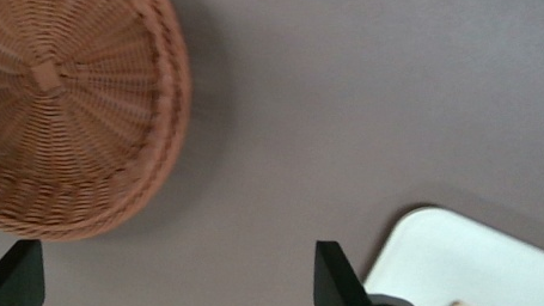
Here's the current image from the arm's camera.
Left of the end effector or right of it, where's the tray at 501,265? Right
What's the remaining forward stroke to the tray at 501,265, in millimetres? ~210 millimetres
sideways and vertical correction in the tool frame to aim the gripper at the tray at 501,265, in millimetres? 256 millimetres right, 128 millimetres down
